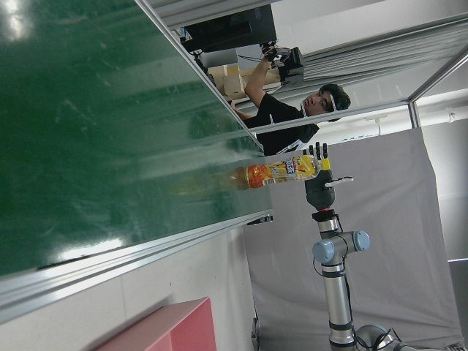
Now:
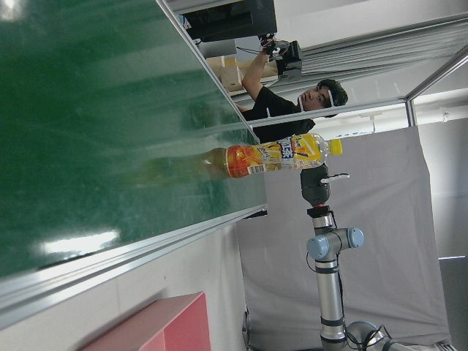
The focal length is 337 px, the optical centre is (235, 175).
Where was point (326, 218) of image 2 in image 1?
[332, 222]
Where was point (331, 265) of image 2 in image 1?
[338, 268]
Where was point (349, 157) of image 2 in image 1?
[354, 160]
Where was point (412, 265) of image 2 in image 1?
[421, 267]
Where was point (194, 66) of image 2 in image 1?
[193, 79]
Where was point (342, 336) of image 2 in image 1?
[351, 340]
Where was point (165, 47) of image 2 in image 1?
[161, 60]
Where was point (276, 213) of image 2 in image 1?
[282, 219]
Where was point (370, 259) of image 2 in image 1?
[378, 262]
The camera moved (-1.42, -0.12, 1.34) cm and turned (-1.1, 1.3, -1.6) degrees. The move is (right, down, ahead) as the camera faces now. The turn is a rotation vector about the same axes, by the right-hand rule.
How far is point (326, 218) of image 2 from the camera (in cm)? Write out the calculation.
Same point in image 1: (332, 222)
Lens distortion: small
Without the rotation = (332, 222) rotated by (1.1, -1.3, 1.6) degrees = (322, 218)
Shift in x = 322 - 326 = -4 px, too small to triangulate
Estimated depth ≈ 127.7 cm
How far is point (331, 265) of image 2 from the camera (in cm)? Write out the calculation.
Same point in image 1: (338, 268)
Lens distortion: small
Without the rotation = (338, 268) rotated by (1.1, -1.3, 1.6) degrees = (327, 263)
Shift in x = 327 - 331 = -4 px, too small to triangulate
Estimated depth ≈ 116.9 cm
